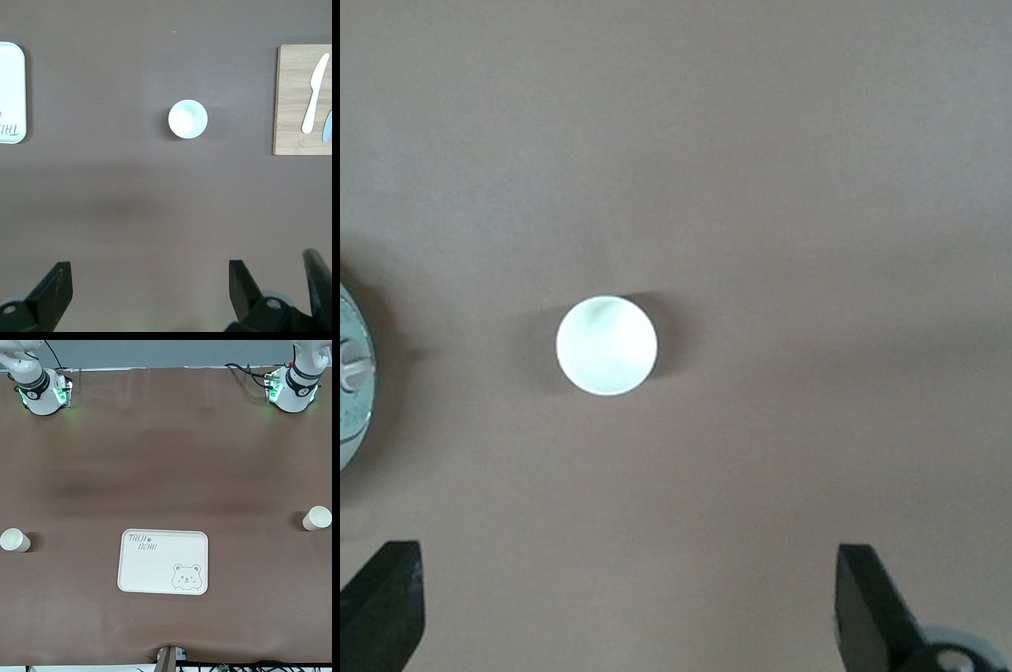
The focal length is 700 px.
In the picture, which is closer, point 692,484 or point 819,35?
point 819,35

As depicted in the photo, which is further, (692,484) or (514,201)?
(692,484)

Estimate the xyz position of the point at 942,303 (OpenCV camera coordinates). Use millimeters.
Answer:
(235, -29, 619)

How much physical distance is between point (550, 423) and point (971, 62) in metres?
0.480

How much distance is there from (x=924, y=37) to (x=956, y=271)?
0.658ft

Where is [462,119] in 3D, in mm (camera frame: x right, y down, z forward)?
(-182, -186, 592)

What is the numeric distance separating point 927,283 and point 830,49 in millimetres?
218

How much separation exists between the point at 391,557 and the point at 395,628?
1.4 centimetres

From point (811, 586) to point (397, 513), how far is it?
0.392m

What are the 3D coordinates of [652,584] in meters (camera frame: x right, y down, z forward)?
(-0.022, 0.232, 0.663)

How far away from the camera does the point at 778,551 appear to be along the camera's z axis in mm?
657

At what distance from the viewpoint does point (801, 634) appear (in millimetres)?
671

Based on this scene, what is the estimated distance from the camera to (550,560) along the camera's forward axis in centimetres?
65.9

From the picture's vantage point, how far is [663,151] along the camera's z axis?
0.597m

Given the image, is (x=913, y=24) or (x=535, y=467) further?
(x=535, y=467)

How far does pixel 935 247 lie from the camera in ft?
2.005

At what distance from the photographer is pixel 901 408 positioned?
0.635 m

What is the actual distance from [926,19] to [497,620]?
0.663 meters

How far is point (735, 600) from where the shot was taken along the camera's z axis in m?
0.665

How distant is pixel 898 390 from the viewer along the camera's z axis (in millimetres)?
632

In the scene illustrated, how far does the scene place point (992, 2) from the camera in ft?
1.897
